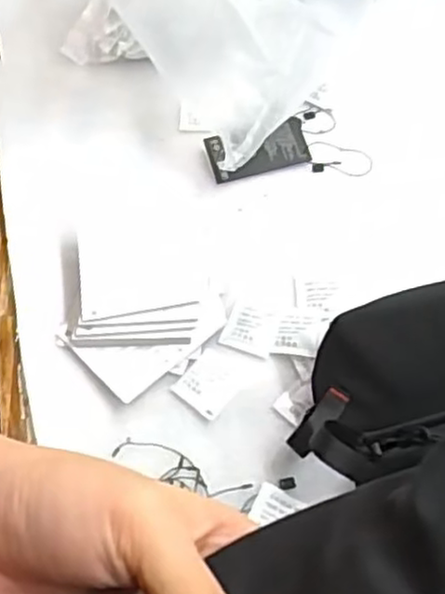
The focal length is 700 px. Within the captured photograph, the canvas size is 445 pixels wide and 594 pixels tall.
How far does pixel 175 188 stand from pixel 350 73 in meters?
0.232

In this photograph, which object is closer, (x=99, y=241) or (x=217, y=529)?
(x=217, y=529)

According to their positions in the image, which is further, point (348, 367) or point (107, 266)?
point (107, 266)

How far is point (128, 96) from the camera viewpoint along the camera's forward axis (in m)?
0.701

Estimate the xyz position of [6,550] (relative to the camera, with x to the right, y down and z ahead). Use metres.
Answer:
(-0.060, 0.069, 0.197)

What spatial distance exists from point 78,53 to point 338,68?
0.271 meters

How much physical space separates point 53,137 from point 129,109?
0.081 m

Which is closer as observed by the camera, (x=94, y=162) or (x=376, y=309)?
(x=376, y=309)

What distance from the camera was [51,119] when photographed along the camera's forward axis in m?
0.697

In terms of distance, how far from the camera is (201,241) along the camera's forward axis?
59.2 cm

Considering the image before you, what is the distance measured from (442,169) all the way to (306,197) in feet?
1.606

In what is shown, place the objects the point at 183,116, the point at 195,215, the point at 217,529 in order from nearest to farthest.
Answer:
the point at 217,529, the point at 195,215, the point at 183,116

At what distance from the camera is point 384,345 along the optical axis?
1.598ft

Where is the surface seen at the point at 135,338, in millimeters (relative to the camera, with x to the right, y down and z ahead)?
(-65, 30, 527)

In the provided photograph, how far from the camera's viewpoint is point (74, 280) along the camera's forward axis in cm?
57.4

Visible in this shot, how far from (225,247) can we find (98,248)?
10.7cm

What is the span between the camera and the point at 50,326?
21.48 inches

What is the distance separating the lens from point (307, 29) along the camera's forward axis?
0.614m

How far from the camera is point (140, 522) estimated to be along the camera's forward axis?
187mm

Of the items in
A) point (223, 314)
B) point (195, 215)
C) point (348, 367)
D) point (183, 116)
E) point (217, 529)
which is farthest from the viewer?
point (183, 116)

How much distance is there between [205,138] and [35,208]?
17.0 centimetres

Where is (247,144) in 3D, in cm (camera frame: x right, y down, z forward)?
(2.1, -13.1, 59.5)

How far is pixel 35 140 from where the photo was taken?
68.3 cm
